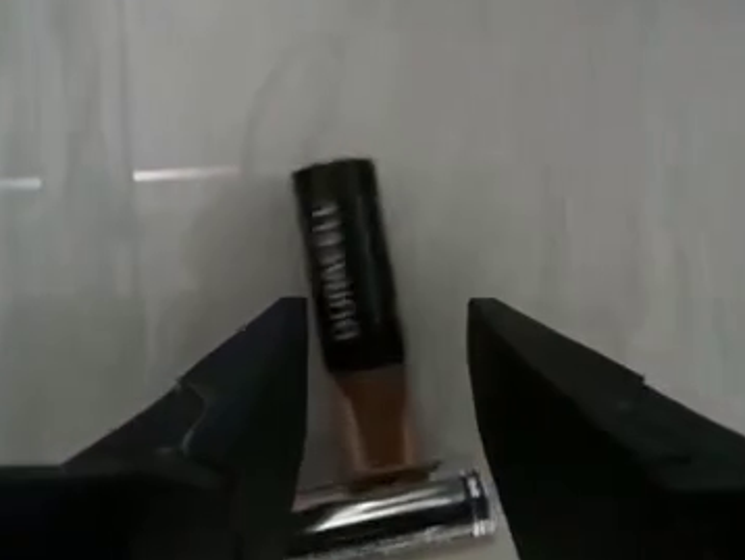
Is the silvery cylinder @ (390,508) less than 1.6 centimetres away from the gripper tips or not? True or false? false
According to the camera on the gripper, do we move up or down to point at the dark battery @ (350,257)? Up in the wrist-cam view.
